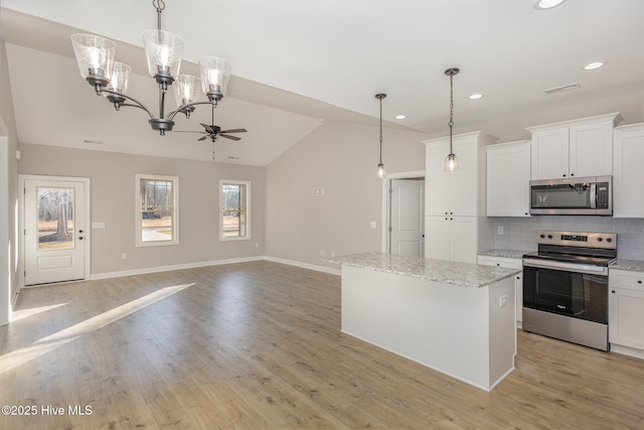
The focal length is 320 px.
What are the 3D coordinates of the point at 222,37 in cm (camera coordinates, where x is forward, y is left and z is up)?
(261, 81, 144)

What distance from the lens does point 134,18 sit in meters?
2.39

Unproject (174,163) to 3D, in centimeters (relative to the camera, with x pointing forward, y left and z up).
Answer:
(757, 348, 121)

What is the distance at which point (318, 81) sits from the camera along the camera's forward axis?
343 centimetres

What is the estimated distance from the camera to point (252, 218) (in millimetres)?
8992

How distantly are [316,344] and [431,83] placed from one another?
306 cm

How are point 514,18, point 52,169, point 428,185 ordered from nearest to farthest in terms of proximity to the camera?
point 514,18
point 428,185
point 52,169

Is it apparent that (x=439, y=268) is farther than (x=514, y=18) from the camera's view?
Yes

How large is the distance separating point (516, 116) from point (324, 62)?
10.1 ft

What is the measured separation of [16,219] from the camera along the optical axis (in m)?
5.00

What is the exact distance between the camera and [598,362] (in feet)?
10.2

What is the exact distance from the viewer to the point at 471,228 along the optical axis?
437 centimetres

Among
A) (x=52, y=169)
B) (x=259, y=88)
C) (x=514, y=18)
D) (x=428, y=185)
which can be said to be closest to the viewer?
(x=514, y=18)

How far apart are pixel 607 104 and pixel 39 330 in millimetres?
7323

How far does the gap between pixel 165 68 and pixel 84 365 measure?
2861mm

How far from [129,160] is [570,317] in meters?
8.04

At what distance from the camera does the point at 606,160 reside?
3463 millimetres

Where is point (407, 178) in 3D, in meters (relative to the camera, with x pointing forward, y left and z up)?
(6.18, -1.64, 0.70)

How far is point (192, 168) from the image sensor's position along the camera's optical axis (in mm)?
7863

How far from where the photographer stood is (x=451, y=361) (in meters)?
2.86

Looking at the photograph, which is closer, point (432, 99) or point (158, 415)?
point (158, 415)

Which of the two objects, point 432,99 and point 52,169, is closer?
point 432,99

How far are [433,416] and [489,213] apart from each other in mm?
3008
